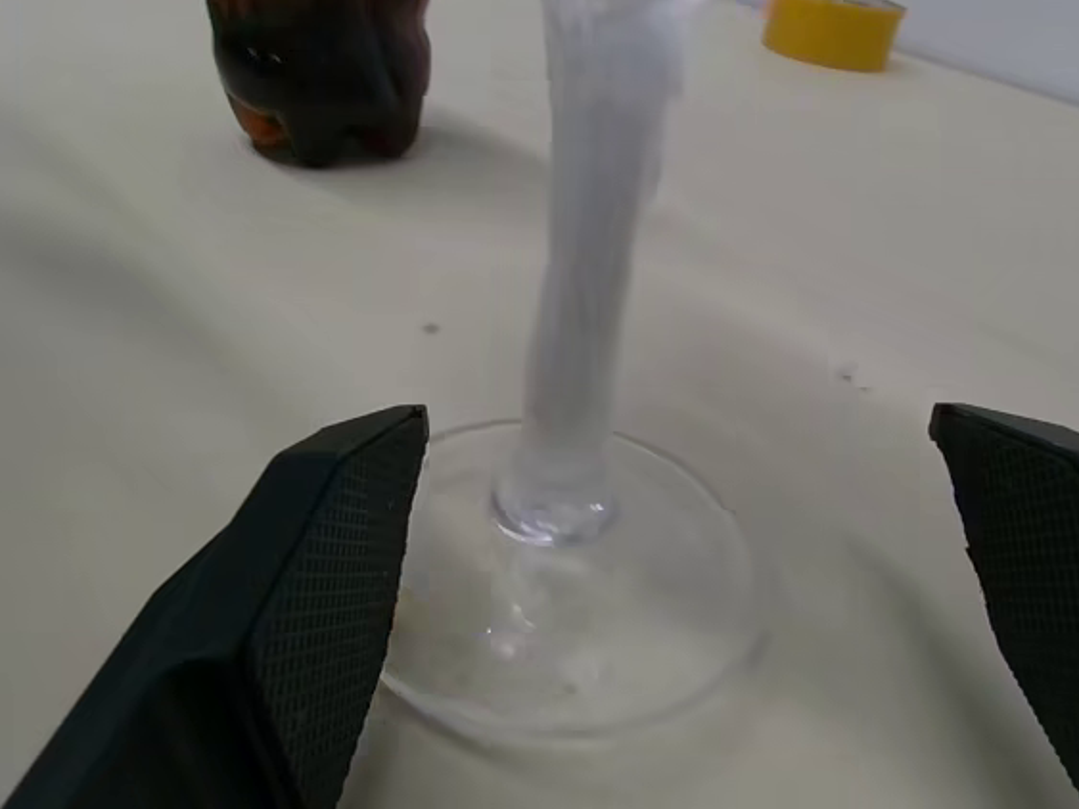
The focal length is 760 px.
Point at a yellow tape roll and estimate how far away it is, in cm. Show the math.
Position in the image: (832, 23)
Edges: (764, 14), (894, 40)
Size in the image = √((894 − 764)² + (40 − 14)²) = 133 px
True size ≈ 8.5 cm
Distance from the camera = focal length × true size / size in the image = 760 × 8.5 / 133 = 48.6 cm
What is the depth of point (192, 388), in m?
0.152
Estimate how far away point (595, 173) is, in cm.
7.8
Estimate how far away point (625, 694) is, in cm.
11.2
